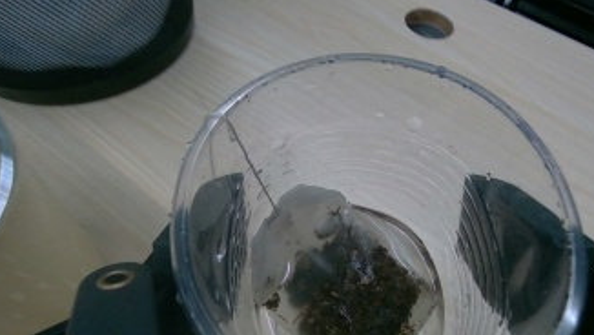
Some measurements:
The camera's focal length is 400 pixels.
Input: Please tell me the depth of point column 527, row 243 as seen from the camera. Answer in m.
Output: 0.087 m
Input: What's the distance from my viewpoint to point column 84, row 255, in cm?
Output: 19.0 cm
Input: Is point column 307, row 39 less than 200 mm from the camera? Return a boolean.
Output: false
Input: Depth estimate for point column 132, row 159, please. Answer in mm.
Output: 280 mm
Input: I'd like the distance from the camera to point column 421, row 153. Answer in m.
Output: 0.135 m
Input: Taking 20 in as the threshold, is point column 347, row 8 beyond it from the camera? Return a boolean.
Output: false
